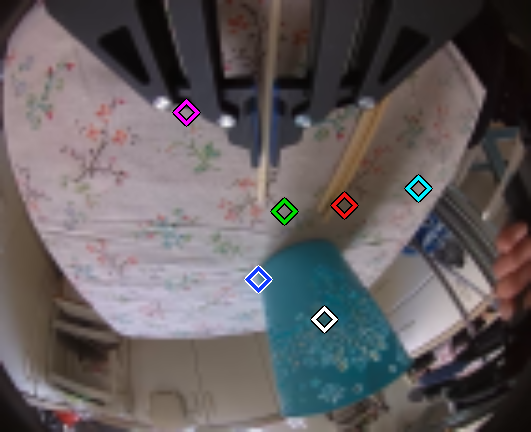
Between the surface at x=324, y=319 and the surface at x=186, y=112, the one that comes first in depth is the surface at x=186, y=112.
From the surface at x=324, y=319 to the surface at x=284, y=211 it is 95mm.
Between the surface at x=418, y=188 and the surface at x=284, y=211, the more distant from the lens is the surface at x=418, y=188.
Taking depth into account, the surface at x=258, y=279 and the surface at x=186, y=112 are 194mm apart.
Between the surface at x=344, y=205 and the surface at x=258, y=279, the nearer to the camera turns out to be the surface at x=344, y=205.
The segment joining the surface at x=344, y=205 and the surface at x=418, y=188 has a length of 118mm.
